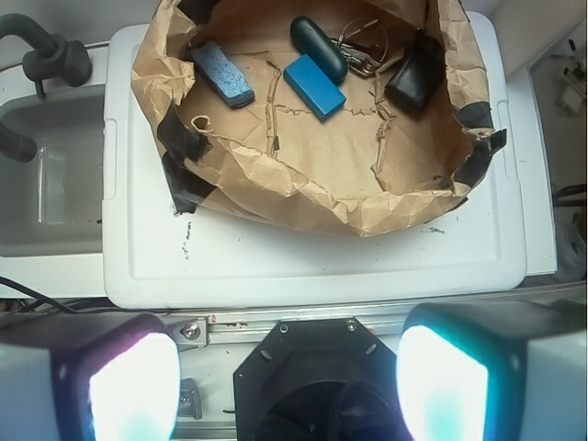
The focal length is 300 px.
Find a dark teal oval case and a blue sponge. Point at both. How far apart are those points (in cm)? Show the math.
Dark teal oval case: at (318, 36), depth ≈ 27.8 cm
Blue sponge: at (222, 73), depth ≈ 27.7 cm
Difference in the image plane ≈ 9.7 cm
Depth difference = 27.8 − 27.7 = 0.1 cm
Distance = √(difference in the image plane² + depth difference²) = √(9.7² + 0.1²) = 9.7 cm
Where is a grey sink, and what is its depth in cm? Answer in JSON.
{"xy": [46, 185], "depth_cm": 31.8}
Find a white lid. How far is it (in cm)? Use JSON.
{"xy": [312, 261], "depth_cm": 29.0}
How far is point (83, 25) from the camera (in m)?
0.296
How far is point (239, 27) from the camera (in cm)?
28.6
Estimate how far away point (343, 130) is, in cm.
29.3
